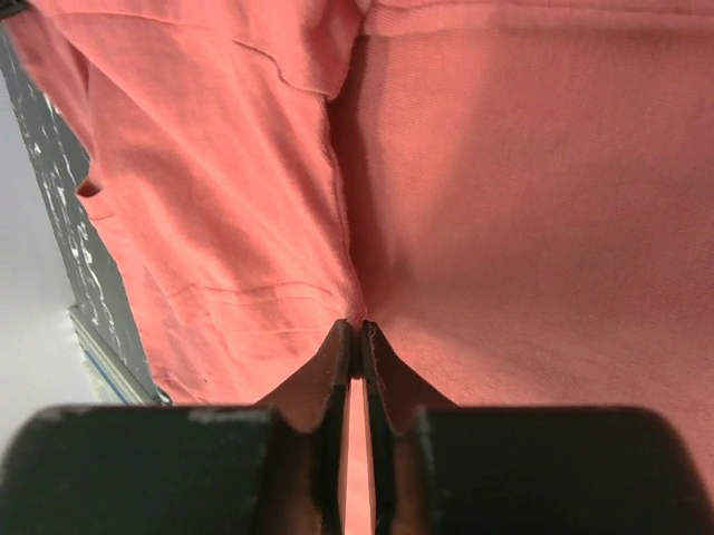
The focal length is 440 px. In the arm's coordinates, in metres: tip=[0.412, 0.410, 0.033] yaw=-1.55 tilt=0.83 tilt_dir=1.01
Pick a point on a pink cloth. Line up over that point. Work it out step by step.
Pink cloth: pixel (513, 223)
Where the gripper would land: (387, 310)
Offset right in the picture ≈ 0.042 m
Offset up in the picture ≈ 0.043 m
Picture right, in the arm's axes = (cos(yaw), sin(yaw)) = (cos(-1.55), sin(-1.55)) = (0.021, -1.000)
Picture up, in the arm's axes = (-sin(yaw), cos(yaw)) = (1.000, 0.021)
Move = offset right × picture right + offset up × picture up = 0.042 × (0.021, -1.000) + 0.043 × (1.000, 0.021) = (0.044, -0.041) m
Goal = tip + move = (0.412, 0.410) + (0.044, -0.041) = (0.456, 0.369) m
Length of the move = √(0.044² + (-0.041)²) = 0.060 m
Already lined up (within 0.02 m)? 0.060 ≥ 0.02, so no
